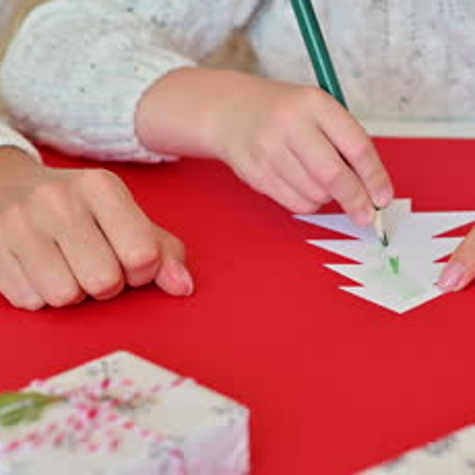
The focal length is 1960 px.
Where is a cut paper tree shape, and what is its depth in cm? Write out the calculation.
Position in the image: (397, 259)
Edge pixels: (312, 244), (455, 248)
Size in pixels = sqrt((455 - 312)^2 + (248 - 244)^2) = 143 px
Physical size: about 7.5 cm
Distance = focal length * physical size / size in pixels = 1960 * 7.5 / 143 = 102.8 cm
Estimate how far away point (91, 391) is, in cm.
82.5
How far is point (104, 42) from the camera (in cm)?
118.9
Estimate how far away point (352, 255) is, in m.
1.043
